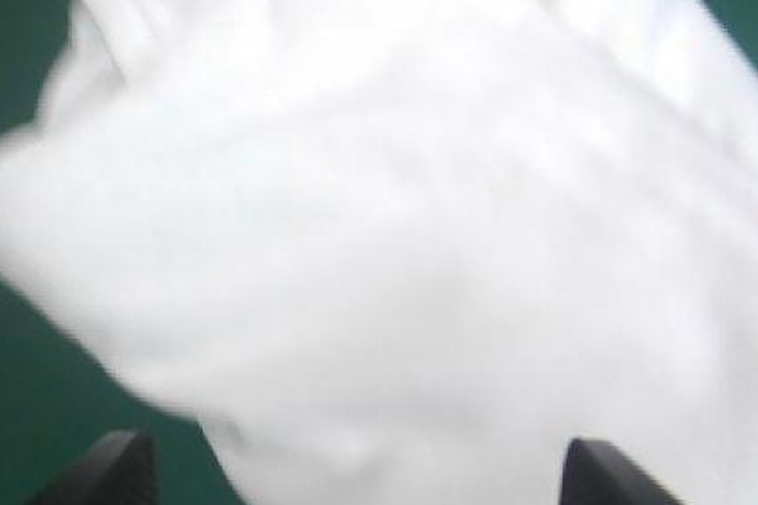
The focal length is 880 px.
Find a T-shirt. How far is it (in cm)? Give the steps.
Location: (457, 291)
Opposite edges: (231, 482), (750, 65)
Size in pixels = sqrt((750 - 231)**2 + (482 - 65)**2) = 666 px
True size ~ 18.7 cm
Depth = focal length * true size / size in pixels = 880 * 18.7 / 666 = 24.7 cm
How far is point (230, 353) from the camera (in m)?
0.267
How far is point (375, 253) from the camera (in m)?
0.265
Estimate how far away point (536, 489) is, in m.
0.236
